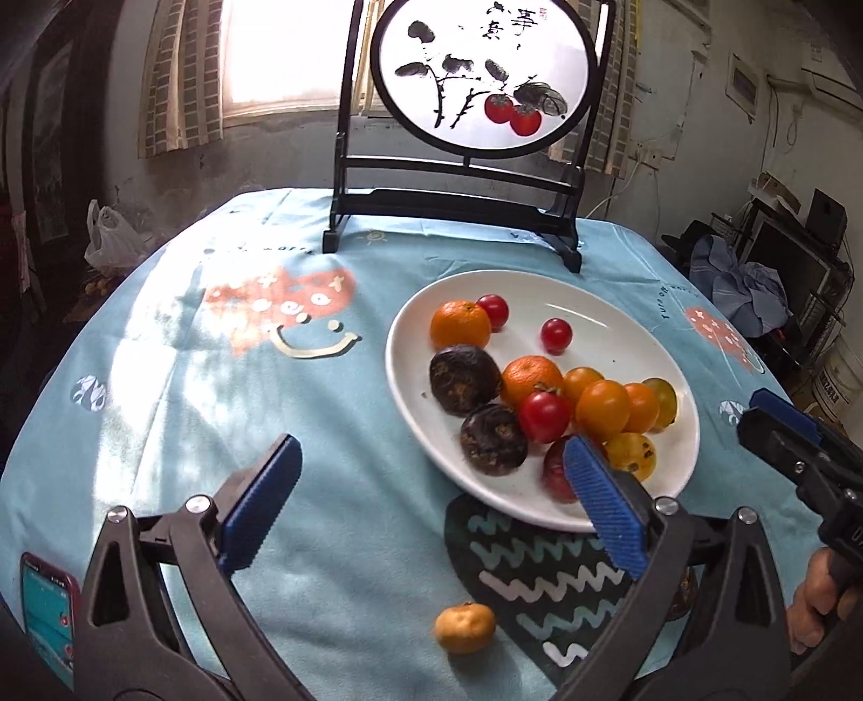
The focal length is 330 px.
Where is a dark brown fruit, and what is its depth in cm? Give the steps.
Position in the image: (463, 373)
Edges: (433, 393), (493, 360)
Size in pixels = sqrt((493 - 433)**2 + (393 - 360)**2) = 68 px
Real size ~ 4.3 cm
Depth = focal length * real size / size in pixels = 330 * 4.3 / 68 = 20.9 cm
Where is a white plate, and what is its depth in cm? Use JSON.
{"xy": [609, 342], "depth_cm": 29.7}
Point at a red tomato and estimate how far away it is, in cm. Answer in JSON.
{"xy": [543, 414], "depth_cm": 17.7}
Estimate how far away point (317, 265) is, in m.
0.344
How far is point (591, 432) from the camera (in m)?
0.179
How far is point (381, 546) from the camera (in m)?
0.149
